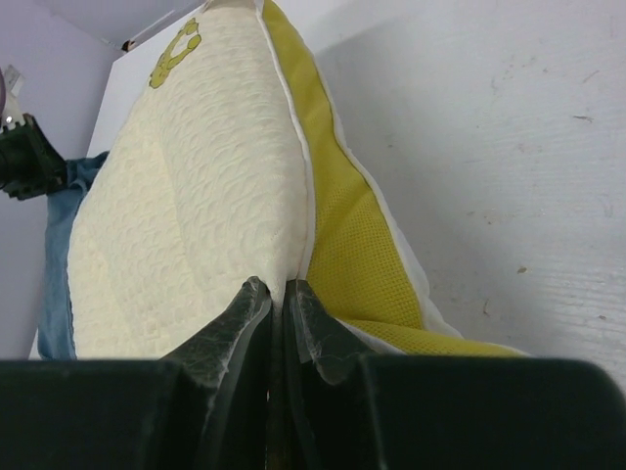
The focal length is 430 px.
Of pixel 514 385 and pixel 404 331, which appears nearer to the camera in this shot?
pixel 514 385

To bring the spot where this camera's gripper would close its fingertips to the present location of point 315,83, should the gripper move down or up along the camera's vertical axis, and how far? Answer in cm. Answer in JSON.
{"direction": "up", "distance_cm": 10.8}

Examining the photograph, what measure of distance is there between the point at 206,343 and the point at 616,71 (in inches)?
10.31

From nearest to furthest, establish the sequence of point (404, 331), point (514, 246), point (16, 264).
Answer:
point (404, 331)
point (514, 246)
point (16, 264)

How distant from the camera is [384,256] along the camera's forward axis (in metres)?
0.187

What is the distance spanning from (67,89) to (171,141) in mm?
696

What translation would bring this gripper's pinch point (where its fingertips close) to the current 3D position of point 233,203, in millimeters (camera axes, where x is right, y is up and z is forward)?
(-26, 33, 55)

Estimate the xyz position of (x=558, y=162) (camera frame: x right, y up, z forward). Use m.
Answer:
(0.135, 0.040, 0.242)

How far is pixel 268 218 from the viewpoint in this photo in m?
0.185

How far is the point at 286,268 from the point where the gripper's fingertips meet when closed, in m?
0.007

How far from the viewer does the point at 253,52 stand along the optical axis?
0.250m

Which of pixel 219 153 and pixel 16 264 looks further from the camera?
pixel 16 264

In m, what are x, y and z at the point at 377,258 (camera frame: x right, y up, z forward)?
(0.028, -0.010, 0.187)

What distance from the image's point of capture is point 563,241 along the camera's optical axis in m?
0.230

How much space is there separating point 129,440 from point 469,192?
268 mm

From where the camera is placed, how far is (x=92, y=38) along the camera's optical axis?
32.10 inches

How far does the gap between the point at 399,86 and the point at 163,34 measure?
0.527 meters

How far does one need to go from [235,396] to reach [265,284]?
0.243 ft

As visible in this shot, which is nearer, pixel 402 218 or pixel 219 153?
pixel 219 153

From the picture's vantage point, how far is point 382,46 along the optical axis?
1.161 feet

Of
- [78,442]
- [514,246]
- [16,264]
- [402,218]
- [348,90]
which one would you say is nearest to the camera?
[78,442]

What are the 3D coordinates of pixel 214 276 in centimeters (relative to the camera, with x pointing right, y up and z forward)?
(-4.8, -2.0, 20.5)

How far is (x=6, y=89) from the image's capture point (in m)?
0.480

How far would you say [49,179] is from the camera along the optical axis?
1.667 ft

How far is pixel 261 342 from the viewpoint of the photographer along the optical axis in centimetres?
9.9

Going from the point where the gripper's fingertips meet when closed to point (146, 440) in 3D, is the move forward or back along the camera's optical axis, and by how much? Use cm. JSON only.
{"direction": "back", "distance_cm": 11.7}
